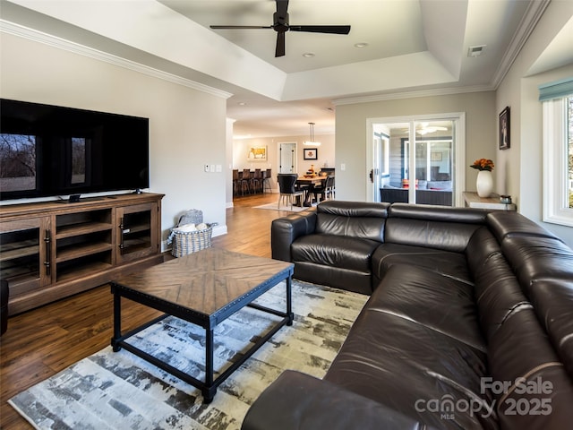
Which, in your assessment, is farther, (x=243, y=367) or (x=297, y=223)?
(x=297, y=223)

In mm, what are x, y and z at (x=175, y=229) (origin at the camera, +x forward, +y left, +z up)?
(4289, 1498, -200)

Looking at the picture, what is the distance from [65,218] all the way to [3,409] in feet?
6.90

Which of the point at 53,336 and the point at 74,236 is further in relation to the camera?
the point at 74,236

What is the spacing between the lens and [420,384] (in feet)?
3.69

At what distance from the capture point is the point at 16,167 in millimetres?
2705

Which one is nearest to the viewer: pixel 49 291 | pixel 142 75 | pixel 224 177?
pixel 49 291

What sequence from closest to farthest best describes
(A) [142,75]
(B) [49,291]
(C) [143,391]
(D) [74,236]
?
1. (C) [143,391]
2. (B) [49,291]
3. (D) [74,236]
4. (A) [142,75]

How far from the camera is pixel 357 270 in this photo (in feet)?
9.78

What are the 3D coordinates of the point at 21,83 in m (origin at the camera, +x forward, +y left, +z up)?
(2.88, 2.42, 1.20)

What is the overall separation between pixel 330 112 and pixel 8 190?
6.40m

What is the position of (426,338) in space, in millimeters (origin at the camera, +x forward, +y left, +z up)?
(1428, -632, -555)

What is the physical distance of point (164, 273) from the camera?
2.19m

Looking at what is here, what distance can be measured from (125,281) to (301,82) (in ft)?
15.6

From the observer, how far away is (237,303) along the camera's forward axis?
1.81 meters

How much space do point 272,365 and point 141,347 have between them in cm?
91

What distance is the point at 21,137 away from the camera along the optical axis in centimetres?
272

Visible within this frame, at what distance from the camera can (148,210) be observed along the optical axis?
368 cm

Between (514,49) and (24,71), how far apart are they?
4.75 meters

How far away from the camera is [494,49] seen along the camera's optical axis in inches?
130

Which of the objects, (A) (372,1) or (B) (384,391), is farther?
(A) (372,1)

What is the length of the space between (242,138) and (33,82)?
37.3 ft

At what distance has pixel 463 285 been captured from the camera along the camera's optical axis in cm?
210
